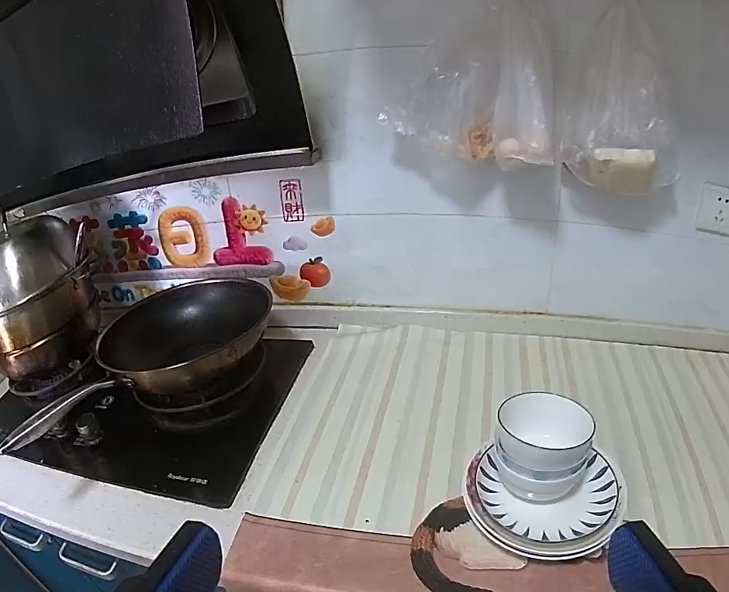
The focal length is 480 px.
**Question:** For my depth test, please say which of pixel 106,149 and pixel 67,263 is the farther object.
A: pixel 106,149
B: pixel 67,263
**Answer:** B

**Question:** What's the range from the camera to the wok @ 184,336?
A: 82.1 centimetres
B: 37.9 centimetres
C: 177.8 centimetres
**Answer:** A

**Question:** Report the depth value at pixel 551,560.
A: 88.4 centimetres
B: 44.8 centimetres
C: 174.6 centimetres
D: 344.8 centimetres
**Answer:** B

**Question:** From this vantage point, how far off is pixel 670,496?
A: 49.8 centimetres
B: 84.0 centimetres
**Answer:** A

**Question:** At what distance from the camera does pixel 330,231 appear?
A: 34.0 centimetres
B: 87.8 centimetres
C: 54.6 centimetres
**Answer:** B

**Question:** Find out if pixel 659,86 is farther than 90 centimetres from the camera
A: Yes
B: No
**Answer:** B

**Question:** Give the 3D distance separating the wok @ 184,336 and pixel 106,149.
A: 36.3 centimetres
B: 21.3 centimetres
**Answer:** A

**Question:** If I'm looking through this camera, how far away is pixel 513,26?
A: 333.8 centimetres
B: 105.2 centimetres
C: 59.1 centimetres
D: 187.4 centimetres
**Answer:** C

